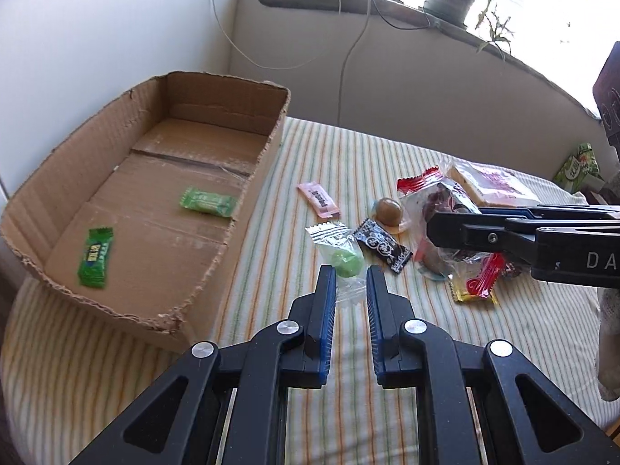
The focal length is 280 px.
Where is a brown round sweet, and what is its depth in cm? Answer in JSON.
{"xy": [388, 210], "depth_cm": 25.2}
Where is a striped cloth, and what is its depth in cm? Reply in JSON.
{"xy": [362, 429], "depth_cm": 12.0}
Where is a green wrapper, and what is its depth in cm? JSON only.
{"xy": [196, 200], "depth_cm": 20.2}
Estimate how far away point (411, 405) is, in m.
0.137
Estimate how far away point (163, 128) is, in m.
0.258
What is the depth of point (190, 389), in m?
0.049
